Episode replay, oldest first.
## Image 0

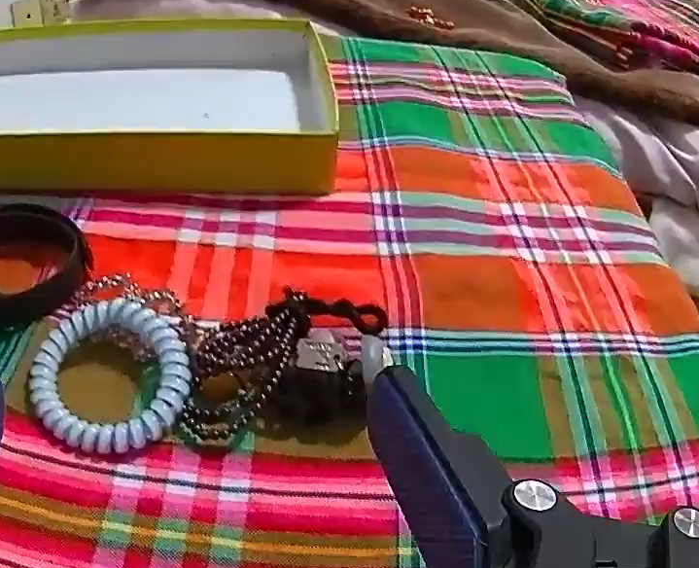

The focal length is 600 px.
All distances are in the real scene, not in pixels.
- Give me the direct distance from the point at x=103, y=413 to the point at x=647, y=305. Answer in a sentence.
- The straight-line distance between the point at x=103, y=413 and the point at x=647, y=305 is 22 cm.
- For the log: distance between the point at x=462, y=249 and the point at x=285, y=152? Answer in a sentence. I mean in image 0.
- The Euclidean distance from the point at x=462, y=249 to the point at x=285, y=152 measures 9 cm.
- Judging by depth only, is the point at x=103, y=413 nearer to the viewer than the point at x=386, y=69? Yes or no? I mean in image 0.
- Yes.
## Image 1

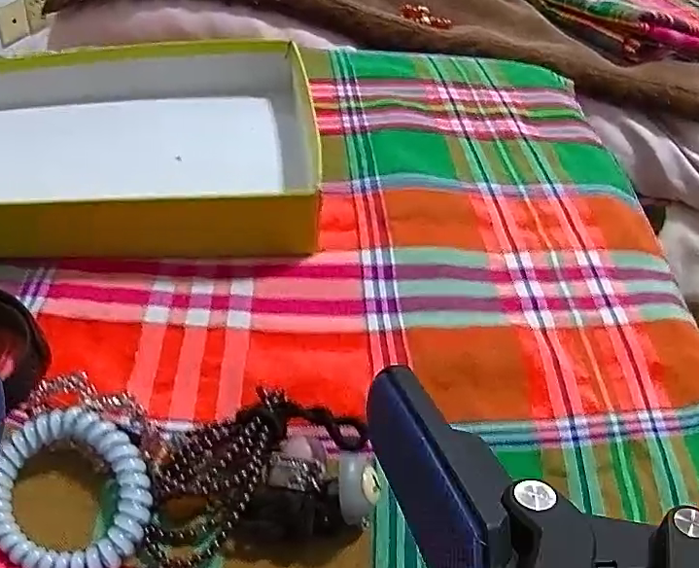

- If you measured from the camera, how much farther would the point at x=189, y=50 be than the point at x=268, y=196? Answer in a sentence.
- The extra depth of the point at x=189, y=50 over the point at x=268, y=196 is 10 cm.
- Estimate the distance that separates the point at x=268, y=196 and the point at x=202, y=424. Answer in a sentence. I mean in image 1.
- The distance of the point at x=268, y=196 from the point at x=202, y=424 is about 9 cm.
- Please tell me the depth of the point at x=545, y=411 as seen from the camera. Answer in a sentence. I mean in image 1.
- Relative to the camera, the point at x=545, y=411 sits at a depth of 20 cm.
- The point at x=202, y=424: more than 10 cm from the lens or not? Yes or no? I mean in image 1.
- Yes.
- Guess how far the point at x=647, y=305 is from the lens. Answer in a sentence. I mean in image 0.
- The point at x=647, y=305 sits 24 cm from the camera.
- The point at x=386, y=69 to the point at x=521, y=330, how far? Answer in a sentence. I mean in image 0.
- Between the point at x=386, y=69 and the point at x=521, y=330, the distance is 23 cm.
